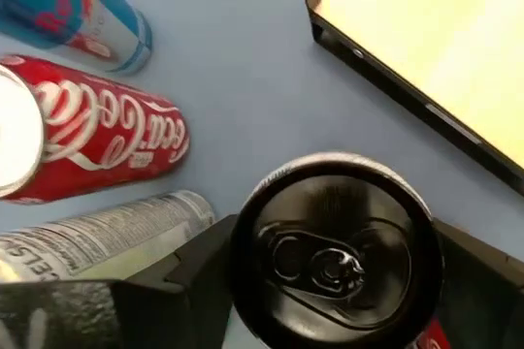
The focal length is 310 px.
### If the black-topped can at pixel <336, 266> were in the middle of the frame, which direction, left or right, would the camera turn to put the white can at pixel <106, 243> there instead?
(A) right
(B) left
(B)

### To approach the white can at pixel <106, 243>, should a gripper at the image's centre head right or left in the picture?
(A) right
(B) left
(B)

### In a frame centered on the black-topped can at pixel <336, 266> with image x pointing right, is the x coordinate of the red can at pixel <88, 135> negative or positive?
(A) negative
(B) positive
(A)

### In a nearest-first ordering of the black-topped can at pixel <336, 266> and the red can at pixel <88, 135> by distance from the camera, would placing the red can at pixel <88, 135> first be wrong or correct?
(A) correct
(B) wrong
(B)

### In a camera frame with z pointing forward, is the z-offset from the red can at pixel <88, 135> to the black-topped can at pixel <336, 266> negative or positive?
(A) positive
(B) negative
(B)

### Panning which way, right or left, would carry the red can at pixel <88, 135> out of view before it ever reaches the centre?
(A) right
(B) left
(A)

